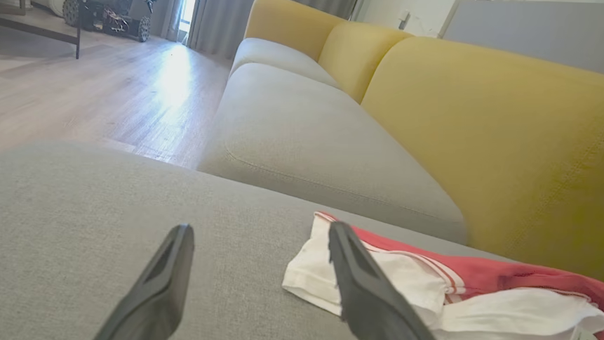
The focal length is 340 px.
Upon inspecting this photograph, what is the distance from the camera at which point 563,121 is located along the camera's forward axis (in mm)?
680

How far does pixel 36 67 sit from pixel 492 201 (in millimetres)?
1949

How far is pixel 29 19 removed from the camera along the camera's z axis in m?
2.358

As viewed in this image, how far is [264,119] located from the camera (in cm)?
77.4

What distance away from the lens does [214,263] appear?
277 millimetres

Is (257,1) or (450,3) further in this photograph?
(257,1)

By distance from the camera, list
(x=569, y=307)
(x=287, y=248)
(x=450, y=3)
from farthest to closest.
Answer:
(x=450, y=3)
(x=287, y=248)
(x=569, y=307)

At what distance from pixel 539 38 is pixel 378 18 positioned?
5.436 ft

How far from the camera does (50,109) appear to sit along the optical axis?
1.217m

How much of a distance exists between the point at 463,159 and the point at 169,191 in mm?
750

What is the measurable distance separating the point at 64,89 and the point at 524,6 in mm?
1857

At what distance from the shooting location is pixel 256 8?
2.738 m

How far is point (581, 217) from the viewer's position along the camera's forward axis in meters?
0.664

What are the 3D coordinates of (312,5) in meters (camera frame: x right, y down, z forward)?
(0.090, -1.567, 3.472)

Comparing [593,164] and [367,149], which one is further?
[367,149]

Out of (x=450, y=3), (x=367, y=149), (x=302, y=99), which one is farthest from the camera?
(x=450, y=3)

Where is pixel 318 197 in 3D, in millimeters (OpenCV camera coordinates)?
(30, 51, 631)

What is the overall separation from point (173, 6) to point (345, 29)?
75.28 inches

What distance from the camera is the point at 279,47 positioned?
233.6 centimetres

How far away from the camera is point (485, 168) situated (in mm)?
804

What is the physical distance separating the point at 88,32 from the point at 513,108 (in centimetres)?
292.1

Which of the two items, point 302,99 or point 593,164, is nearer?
point 593,164

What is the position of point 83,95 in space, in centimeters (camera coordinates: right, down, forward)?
(-97.6, -34.0, 145.0)
